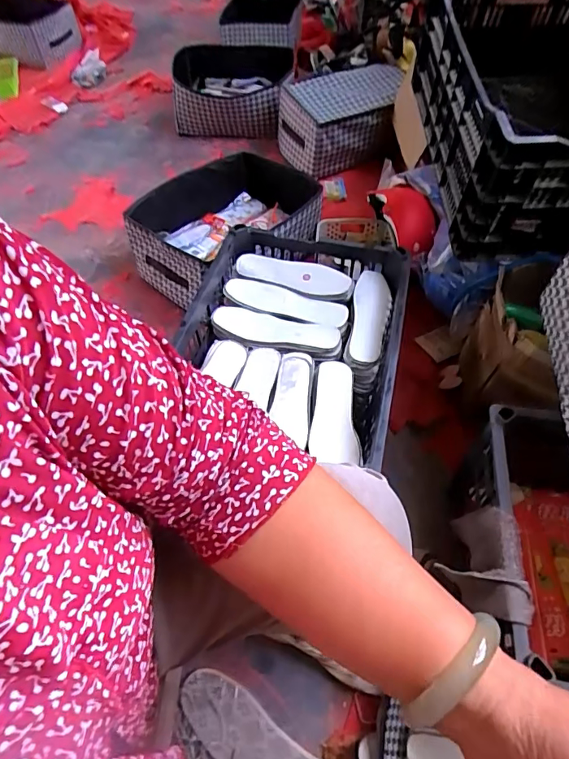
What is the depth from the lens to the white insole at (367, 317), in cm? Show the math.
Edges: (376, 271), (365, 366)
Physical span across the view: about 16.8 cm
Apparent span = sqrt((376 - 365)^2 + (366 - 271)^2) = 96 px
Focal length: about 460 px
Depth = focal length * physical span / apparent span = 460 * 16.8 / 96 = 80.5 cm
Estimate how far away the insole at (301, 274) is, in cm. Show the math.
Edges: (235, 264), (353, 287)
Physical span across the view: about 22.4 cm
Apparent span = sqrt((353 - 235)^2 + (287 - 264)^2) = 120 px
Depth = focal length * physical span / apparent span = 460 * 22.4 / 120 = 85.9 cm
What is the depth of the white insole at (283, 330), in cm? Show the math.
Edges: (210, 319), (340, 349)
Physical span across the view: about 23.8 cm
Apparent span = sqrt((340 - 210)^2 + (349 - 319)^2) = 133 px
Depth = focal length * physical span / apparent span = 460 * 23.8 / 133 = 82.3 cm
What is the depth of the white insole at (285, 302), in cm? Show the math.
Edges: (224, 287), (348, 319)
Physical span across the view: about 23.2 cm
Apparent span = sqrt((348 - 224)^2 + (319 - 287)^2) = 128 px
Depth = focal length * physical span / apparent span = 460 * 23.2 / 128 = 83.4 cm
